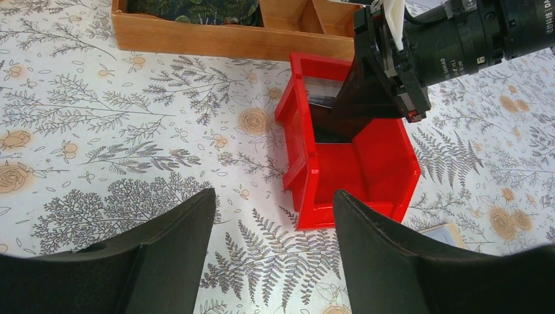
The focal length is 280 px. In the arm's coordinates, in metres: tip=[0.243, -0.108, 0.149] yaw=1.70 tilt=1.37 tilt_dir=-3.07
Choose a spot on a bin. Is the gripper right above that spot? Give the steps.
Bin: pixel (366, 170)
Spot straight below the gripper: (236, 247)
Error right in the image ≈ 0.152 m
Error up in the image ≈ 0.099 m
Image right, in the arm's axes = (cos(yaw), sin(yaw)) = (cos(1.70), sin(1.70)) = (-0.129, 0.992)
Image up, in the arm's axes = (-sin(yaw), cos(yaw)) = (-0.992, -0.129)
Move = error right · image right + error up · image up = 0.152 · (-0.129, 0.992) + 0.099 · (-0.992, -0.129) = (-0.118, 0.138) m
Target = tip + move = (0.243, -0.108) + (-0.118, 0.138) = (0.125, 0.030) m
Length of the move = √((-0.118)² + 0.138²) = 0.182 m
Lined up (within 0.02 m)? 0.182 ≥ 0.02, so no
